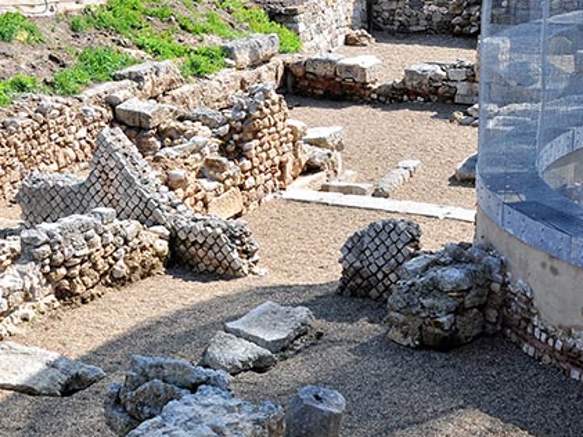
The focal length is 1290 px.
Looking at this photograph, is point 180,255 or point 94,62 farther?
point 94,62

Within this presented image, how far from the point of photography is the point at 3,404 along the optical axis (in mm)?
9702

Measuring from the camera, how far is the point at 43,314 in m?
11.7

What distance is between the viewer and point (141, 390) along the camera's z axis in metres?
8.54

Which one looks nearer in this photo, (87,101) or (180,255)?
(180,255)

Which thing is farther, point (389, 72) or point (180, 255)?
point (389, 72)

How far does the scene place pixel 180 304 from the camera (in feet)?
40.6

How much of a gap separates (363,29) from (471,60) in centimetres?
364

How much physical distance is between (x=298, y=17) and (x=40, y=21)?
252 inches

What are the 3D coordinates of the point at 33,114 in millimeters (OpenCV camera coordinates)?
(-3350, -1367, 16688)

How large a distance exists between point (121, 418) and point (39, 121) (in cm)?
873

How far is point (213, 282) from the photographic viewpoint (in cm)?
1321

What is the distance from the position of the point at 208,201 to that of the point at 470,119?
712 centimetres

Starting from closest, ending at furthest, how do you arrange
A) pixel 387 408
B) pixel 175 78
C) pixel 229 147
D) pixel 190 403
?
1. pixel 190 403
2. pixel 387 408
3. pixel 229 147
4. pixel 175 78

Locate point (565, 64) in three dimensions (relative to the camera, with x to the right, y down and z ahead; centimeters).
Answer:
(232, -131, 1139)

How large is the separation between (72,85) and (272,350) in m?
8.58

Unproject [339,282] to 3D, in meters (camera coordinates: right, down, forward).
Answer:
(0.47, 0.63, 12.71)

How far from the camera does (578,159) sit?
431 inches

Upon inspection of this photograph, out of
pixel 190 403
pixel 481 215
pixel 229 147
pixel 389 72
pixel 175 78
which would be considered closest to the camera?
pixel 190 403

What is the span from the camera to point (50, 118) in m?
16.9

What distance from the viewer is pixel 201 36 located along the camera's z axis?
72.3ft

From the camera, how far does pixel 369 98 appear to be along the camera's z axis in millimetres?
23213

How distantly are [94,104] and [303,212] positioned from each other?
3.47 meters
